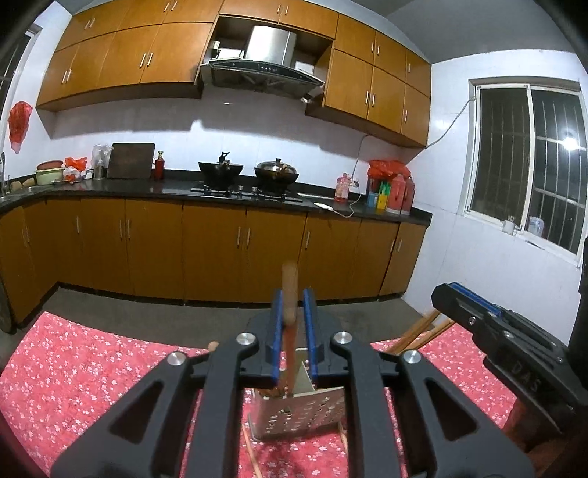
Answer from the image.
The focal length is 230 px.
the spot at pixel 254,238 distance from lens (m): 1.34
deeper object, the spot at pixel 119,351 vs the spot at pixel 349,154: spot at pixel 349,154
the spot at pixel 299,160 depth (from camera) (m): 1.82
the spot at pixel 305,183 z distance from camera (m): 1.90
the spot at pixel 439,167 range from camera (m): 1.61
range to the spot at pixel 449,120 (m): 1.43
